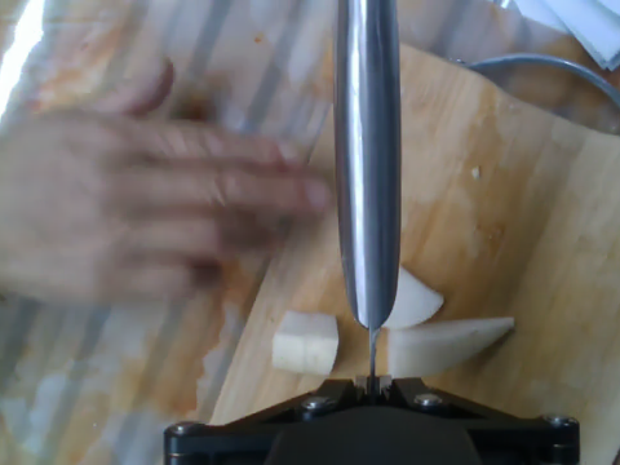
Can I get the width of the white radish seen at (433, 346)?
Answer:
23mm
